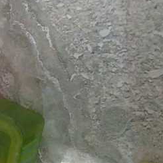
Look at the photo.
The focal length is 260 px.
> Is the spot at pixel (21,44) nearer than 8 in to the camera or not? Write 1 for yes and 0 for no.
1
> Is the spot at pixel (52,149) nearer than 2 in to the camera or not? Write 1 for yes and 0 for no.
0
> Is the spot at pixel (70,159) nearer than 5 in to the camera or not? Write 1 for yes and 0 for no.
1
